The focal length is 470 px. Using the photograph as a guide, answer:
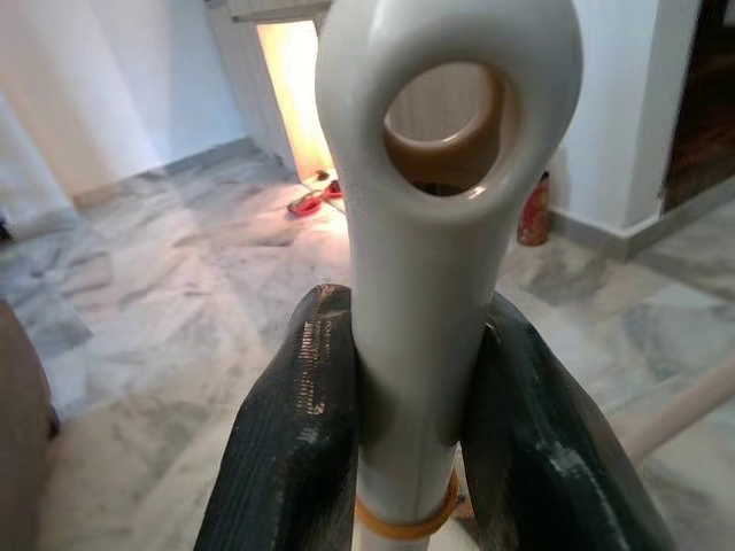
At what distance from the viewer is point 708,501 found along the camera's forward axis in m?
0.861

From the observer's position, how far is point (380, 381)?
7.2cm

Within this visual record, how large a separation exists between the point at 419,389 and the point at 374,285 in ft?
0.063

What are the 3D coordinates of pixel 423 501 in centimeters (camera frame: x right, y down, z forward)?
(1.0, 4.5, 9.2)

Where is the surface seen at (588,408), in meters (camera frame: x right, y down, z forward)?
(0.029, 0.018, 0.064)

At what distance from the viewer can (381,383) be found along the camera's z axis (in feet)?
0.235

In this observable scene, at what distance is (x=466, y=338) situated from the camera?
0.067 metres

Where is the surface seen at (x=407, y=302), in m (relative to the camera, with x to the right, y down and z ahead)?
(0.004, 0.004, 0.062)

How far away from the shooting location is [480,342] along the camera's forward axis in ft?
0.240

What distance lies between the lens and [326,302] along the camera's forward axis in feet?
0.255

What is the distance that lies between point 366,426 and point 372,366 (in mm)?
15

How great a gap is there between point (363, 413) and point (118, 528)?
109.6 centimetres

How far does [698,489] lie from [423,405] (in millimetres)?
1066

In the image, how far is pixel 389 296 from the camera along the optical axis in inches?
2.46

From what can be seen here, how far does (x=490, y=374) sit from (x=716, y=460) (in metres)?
1.089

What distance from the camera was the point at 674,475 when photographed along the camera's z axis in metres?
0.887

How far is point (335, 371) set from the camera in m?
0.065

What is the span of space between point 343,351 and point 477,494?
1.27 inches
